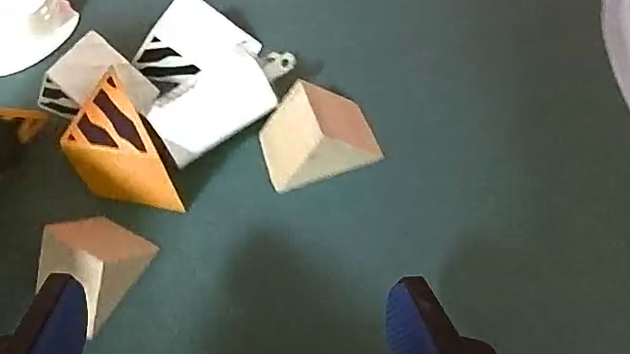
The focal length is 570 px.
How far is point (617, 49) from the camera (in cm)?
15.1
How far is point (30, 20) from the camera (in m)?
0.282
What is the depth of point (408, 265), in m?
0.160
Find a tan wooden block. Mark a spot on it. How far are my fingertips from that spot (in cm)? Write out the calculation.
Where the fingertips would meet: at (237, 292), depth ≈ 12.9 cm
Tan wooden block: at (315, 136), depth ≈ 18.1 cm
Ahead = object depth - fingertip depth = 18.1 - 12.9 = 5.2 cm
Right of the fingertips ≈ 2.5 cm
Down from the fingertips ≈ -3.6 cm
Distance = √(ahead² + right² + down²) = √(5.2² + 2.5² + (-3.6)²) = 6.8 cm
